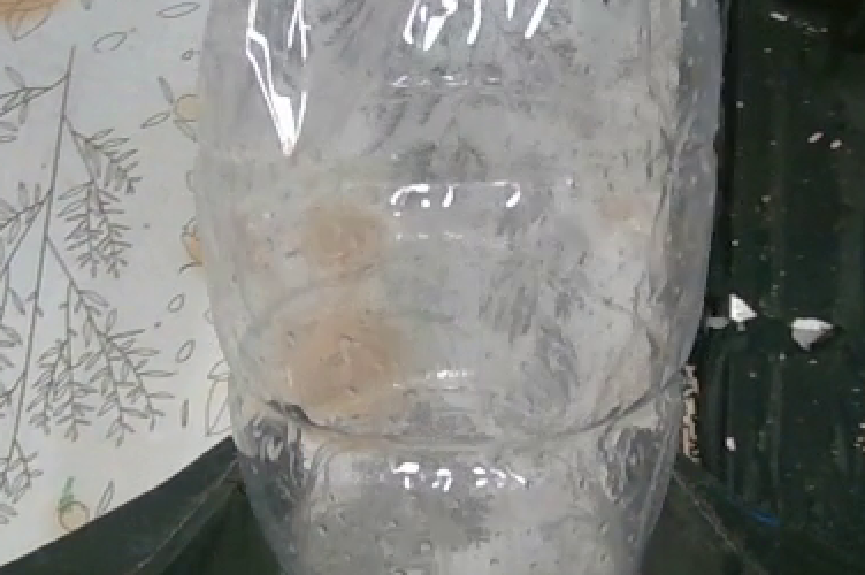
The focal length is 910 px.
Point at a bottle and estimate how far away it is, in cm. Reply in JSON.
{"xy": [463, 81], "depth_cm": 7.7}
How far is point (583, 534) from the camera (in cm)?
8.9
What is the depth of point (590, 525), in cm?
8.9
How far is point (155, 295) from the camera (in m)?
0.277
